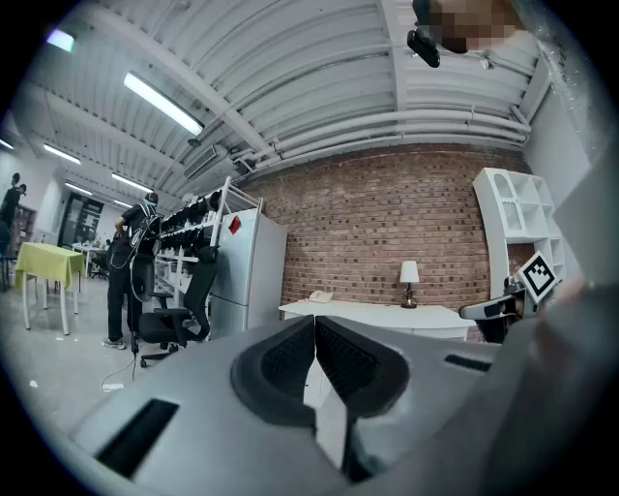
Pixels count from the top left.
1. What distance separates point (x=412, y=254) from the camera?
1: 0.56 m
2: 0.38 m
3: 1.18 m
4: 0.81 m
3
2. What distance separates the desk @ (x=373, y=315) from the camera?
1: 0.86 m
2: 0.45 m
1
3. What distance separates point (x=426, y=207) from the camera?
1: 0.64 m
2: 1.20 m
3: 0.35 m
4: 0.19 m
2
4. What distance separates point (x=363, y=267) from the camera?
1: 0.69 m
2: 1.34 m
2
5. What distance separates point (x=359, y=264) from the camera?
1: 2.39 m
2: 1.36 m
2
